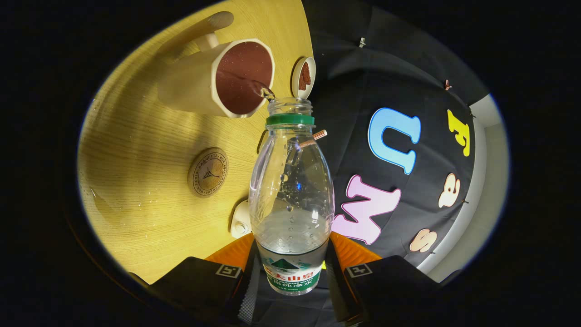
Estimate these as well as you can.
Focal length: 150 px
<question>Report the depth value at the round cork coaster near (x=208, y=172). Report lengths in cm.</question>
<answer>21.5 centimeters</answer>
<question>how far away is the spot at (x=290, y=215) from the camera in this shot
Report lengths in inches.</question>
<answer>3.5 inches</answer>
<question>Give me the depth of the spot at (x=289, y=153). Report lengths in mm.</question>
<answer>91 millimeters</answer>
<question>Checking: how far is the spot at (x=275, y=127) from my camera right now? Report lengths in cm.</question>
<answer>9.2 centimeters</answer>
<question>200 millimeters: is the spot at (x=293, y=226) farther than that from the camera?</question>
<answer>no</answer>
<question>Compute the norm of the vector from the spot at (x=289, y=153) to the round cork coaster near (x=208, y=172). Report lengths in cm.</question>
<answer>18.7 centimeters</answer>
